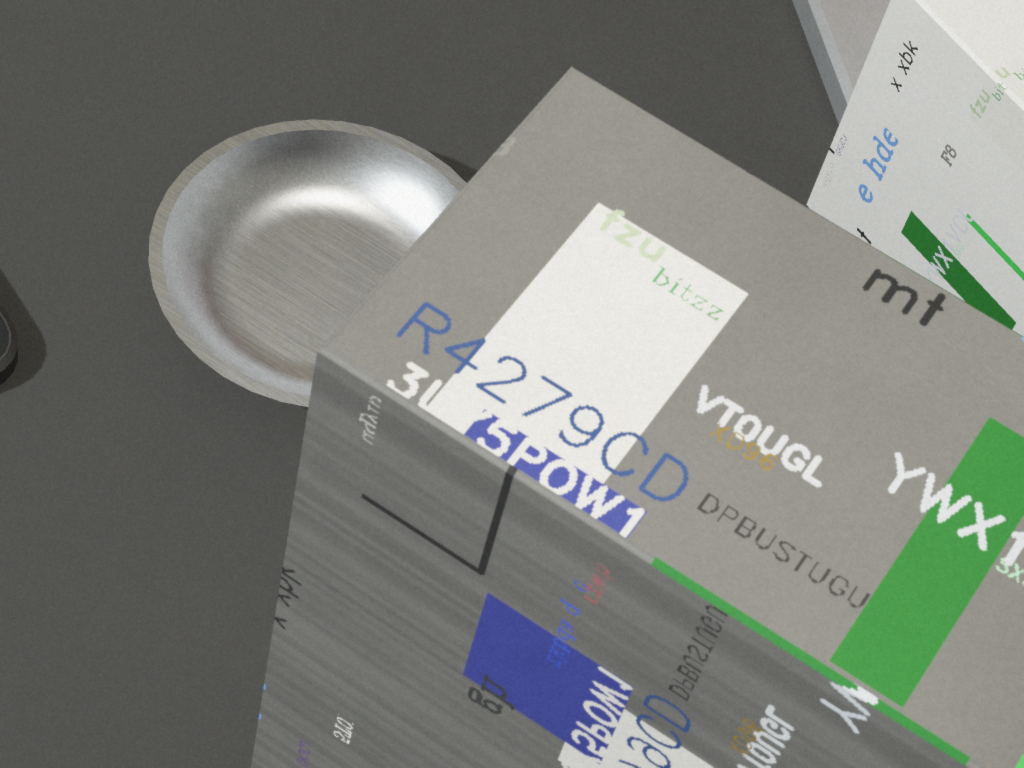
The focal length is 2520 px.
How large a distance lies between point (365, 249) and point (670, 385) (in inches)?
10.93

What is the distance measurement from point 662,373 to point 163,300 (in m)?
0.258

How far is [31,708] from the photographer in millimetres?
509

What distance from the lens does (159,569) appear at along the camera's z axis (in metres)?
0.531

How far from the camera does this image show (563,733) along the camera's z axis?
1.106 feet

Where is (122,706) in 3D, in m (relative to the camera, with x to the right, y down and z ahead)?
(-0.079, 0.066, 0.513)

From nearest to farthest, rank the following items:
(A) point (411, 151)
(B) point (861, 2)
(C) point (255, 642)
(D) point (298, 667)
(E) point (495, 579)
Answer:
(E) point (495, 579) → (D) point (298, 667) → (C) point (255, 642) → (A) point (411, 151) → (B) point (861, 2)

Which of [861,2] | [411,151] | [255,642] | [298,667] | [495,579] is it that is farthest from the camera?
[861,2]

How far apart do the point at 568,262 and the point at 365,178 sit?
0.898ft

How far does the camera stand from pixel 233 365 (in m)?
0.549

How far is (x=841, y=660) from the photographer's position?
292 mm

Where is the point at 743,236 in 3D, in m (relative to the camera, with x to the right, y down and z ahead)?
(0.030, -0.019, 0.324)

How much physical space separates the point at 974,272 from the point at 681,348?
0.261 m

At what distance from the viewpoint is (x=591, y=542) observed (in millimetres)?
300

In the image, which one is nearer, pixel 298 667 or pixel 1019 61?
pixel 298 667

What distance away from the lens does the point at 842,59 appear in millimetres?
625

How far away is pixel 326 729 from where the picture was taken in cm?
37.8

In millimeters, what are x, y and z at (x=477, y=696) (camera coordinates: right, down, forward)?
(-5, 43, 344)

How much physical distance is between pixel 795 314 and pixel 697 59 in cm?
32.4

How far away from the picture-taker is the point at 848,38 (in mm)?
629

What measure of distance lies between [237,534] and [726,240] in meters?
0.237

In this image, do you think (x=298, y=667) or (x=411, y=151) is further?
(x=411, y=151)
